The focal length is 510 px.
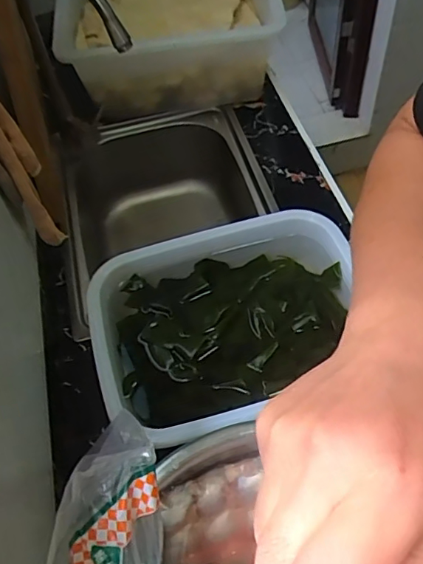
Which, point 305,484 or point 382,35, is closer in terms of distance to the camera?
point 305,484

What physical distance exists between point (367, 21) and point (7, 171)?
1111 mm

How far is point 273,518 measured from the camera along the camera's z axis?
17.6 cm

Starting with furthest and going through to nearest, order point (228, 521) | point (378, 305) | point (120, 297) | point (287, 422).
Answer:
point (120, 297), point (228, 521), point (378, 305), point (287, 422)

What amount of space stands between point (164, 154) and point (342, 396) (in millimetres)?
901

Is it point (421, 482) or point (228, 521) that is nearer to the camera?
point (421, 482)

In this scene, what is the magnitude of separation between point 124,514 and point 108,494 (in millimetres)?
19

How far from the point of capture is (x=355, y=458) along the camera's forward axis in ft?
0.53

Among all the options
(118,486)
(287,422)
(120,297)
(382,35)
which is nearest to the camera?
(287,422)

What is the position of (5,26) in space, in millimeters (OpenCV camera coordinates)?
(-227, -281, 584)

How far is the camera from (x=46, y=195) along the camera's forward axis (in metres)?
0.76

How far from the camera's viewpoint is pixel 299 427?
0.18 metres

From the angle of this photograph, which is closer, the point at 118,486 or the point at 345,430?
the point at 345,430

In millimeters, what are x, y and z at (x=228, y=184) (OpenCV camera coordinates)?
(37, -206, 1095)

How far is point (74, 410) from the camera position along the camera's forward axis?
0.63 metres

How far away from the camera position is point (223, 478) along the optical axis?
475mm

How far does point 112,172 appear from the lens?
1022 mm

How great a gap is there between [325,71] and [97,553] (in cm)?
171.2

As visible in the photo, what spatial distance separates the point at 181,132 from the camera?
99.6cm

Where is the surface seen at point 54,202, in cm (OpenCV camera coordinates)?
(-23.5, -11.7, 77.5)

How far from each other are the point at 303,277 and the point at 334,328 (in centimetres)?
7.3

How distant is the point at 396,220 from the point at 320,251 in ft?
1.20

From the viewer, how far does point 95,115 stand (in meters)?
0.95
